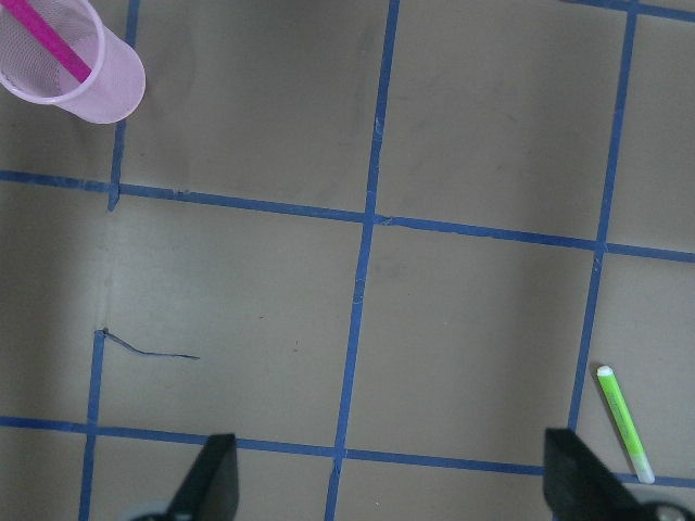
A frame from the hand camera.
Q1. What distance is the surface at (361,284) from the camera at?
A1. I'd say 504 millimeters.

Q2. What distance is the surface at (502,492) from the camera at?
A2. I'd say 527 millimeters.

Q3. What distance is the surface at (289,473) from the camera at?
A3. I'd say 513 millimeters.

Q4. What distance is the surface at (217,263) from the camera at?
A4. I'd say 494 millimeters.

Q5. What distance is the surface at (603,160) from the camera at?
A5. I'd say 509 millimeters.

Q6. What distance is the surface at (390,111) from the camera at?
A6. I'd say 493 millimeters.

